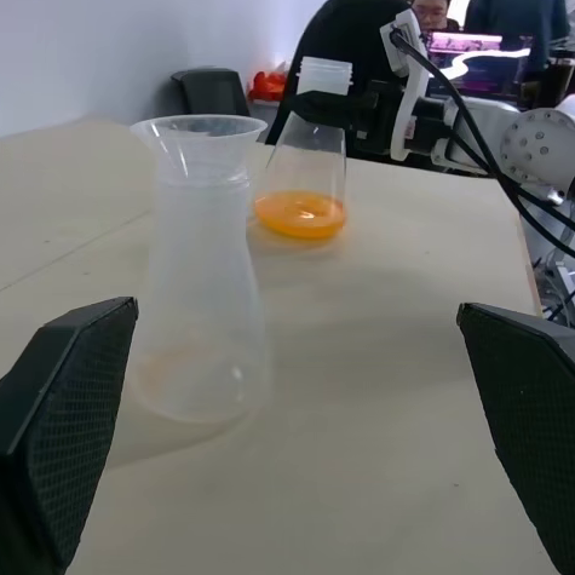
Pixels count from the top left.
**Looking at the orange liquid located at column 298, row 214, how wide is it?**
42 mm or so.

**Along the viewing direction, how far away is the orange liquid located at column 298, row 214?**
Maybe 422 mm.

